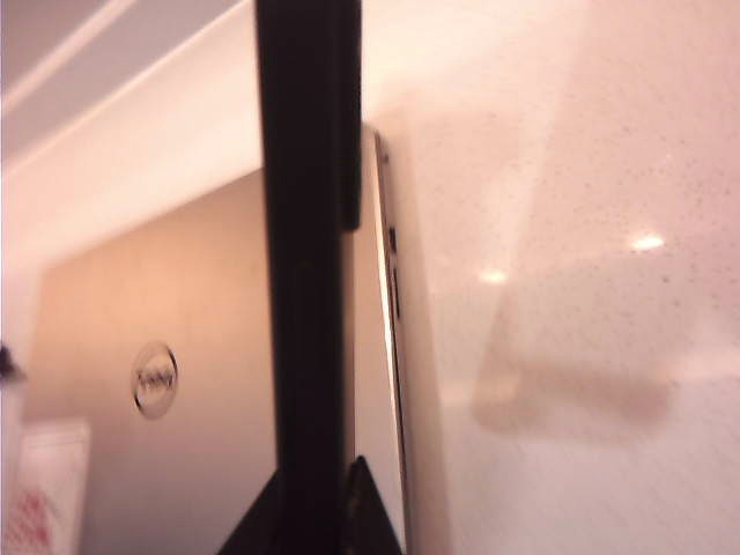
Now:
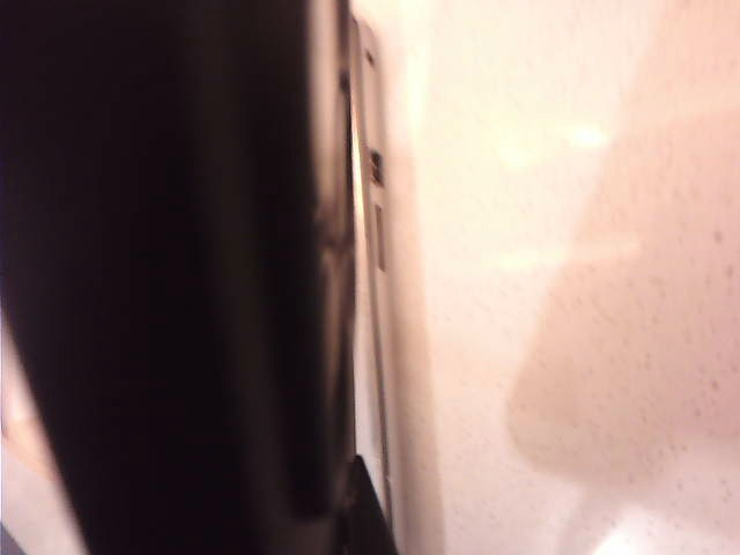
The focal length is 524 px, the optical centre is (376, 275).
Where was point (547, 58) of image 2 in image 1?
[525, 168]
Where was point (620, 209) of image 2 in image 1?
[588, 265]
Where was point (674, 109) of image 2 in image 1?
[619, 200]
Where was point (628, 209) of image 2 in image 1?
[594, 265]
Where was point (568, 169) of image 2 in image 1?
[546, 240]
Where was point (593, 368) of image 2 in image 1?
[582, 379]
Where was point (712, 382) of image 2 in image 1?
[671, 377]
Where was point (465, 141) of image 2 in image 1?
[462, 223]
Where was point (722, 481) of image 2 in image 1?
[687, 452]
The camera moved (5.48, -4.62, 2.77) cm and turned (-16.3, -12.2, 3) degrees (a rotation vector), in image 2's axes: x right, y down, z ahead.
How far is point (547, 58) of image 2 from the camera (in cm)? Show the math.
In image 1: (525, 168)
Lens distortion: small
With the camera's turn undone = (525, 168) rotated by (16.3, 12.2, -3) degrees = (671, -35)
Disparity in x = 671 − 547 = 124 px
Pixels from centre = 671 − 376 = 295 px
Depth = (focal length × move right − pixels from centre × move ahead) ÷ disparity = (524 × 5.48 − 295 × 2.77) ÷ 124 = (2871.52 − 817.15) ÷ 124 = 2054.37 ÷ 124 = 16.6 cm
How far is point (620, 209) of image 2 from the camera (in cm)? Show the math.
In image 1: (588, 265)
Lens distortion: small
With the camera's turn undone = (588, 265) rotated by (16.3, 12.2, -3) degrees = (745, 82)
Disparity in y = 82 − 209 = -127 px
Pixels from centre = 82 − 275 = -193 px
Depth = (focal length × move down − pixels from centre × move ahead) ÷ disparity = (524 × (-4.62) − (-193) × 2.77) ÷ (-127) = (-2420.88 − (-534.61)) ÷ (-127) = -1886.27 ÷ (-127) = 14.9 cm
